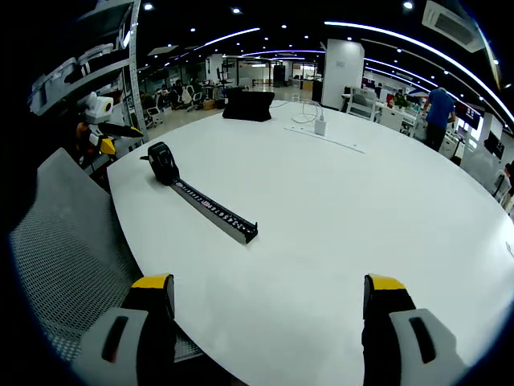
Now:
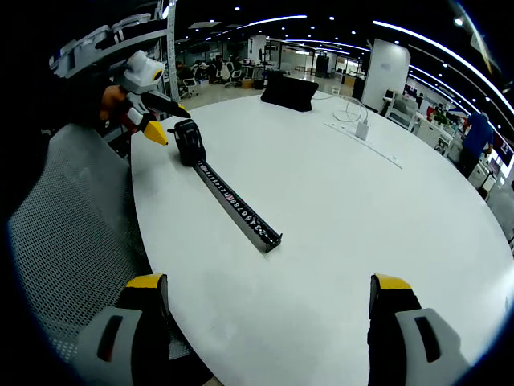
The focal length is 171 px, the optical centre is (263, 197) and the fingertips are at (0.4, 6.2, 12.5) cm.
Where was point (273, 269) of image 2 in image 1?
[256, 257]
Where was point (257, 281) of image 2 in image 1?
[243, 273]
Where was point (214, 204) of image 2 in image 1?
[193, 214]
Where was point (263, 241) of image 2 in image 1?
[242, 233]
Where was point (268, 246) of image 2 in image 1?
[247, 237]
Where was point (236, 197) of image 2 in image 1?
[212, 202]
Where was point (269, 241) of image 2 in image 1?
[247, 232]
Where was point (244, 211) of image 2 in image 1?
[221, 212]
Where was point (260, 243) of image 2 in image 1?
[240, 236]
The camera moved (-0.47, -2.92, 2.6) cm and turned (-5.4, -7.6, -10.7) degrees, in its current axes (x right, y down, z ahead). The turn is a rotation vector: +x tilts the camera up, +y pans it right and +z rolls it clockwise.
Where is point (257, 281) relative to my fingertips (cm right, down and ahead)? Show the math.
Same point in image 1: (243, 273)
Lens distortion: too large to triangulate
Estimated depth ~ 18.1 cm
Right of the camera ~ -0.7 cm
Down from the camera ~ 9.8 cm
Offset = (right, down, depth) - fingertips = (-0.7, 9.8, 18.1) - (0.4, 6.2, 12.5) = (-1.1, 3.6, 5.6) cm
If I closed now, would that point be between the fingertips? no
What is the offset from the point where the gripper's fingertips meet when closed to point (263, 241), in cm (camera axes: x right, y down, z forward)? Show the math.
Same point in image 1: (242, 233)
Lens distortion: small
Without the rotation = (242, 233) rotated by (5.4, 7.6, 10.7) degrees = (260, 214)
Disparity in y = 214 - 241 = -27 px
Pixels from centre = 214 - 197 = 17 px
Depth = (focal length * move down - pixels from centre * move ahead) / disparity = (171 * (-2.92) - 17 * 2.6) / (-27) = (-499.32 - 44.2) / (-27) = -543.52 / (-27) = 20.1 cm
Right of the camera ~ -0.1 cm
Down from the camera ~ 5.3 cm
Offset = (right, down, depth) - fingertips = (-0.1, 5.3, 20.1) - (0.4, 6.2, 12.5) = (-0.5, -0.9, 7.6) cm
If I closed now, would that point be between the fingertips? no
